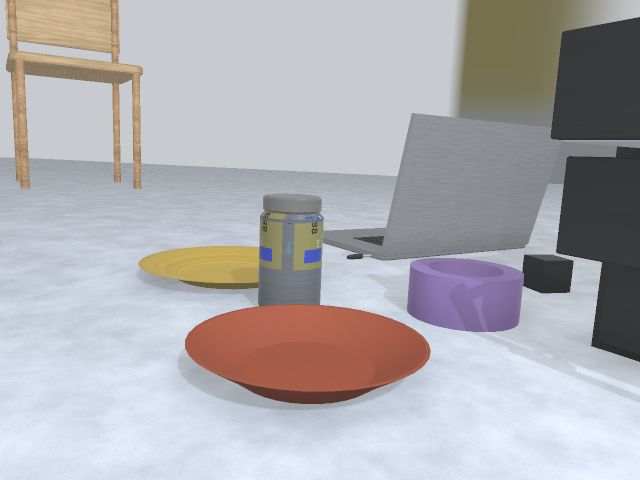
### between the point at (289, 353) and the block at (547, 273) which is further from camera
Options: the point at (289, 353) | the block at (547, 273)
the block at (547, 273)

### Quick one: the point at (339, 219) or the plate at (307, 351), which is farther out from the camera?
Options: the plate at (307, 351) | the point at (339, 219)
the point at (339, 219)

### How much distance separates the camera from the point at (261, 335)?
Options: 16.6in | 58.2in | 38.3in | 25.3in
16.6in

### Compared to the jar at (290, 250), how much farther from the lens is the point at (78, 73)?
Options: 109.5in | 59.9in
59.9in

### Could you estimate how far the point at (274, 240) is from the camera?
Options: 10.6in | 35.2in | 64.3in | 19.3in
19.3in

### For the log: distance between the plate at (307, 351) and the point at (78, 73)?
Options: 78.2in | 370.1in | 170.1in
78.2in

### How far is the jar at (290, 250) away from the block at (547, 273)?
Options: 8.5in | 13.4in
13.4in

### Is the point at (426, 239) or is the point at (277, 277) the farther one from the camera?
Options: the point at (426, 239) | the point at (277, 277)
the point at (426, 239)

